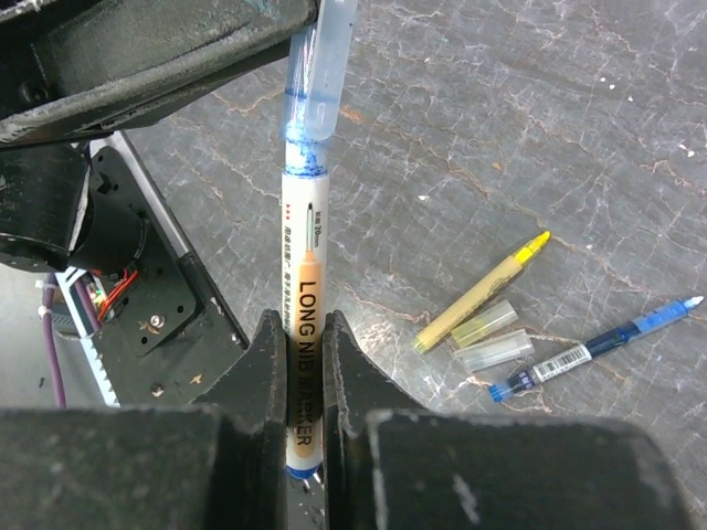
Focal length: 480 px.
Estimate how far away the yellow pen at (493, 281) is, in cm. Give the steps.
Physical size ≈ 10.4 cm
Endpoints: (417, 348), (549, 233)
Size in pixels = √((549 - 417)² + (348 - 233)²) = 175 px
Distance from the camera = focal length · physical size / size in pixels = 480 · 10.4 / 175 = 28.5 cm
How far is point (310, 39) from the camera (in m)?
0.09
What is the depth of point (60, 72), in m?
0.12
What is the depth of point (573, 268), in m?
0.28
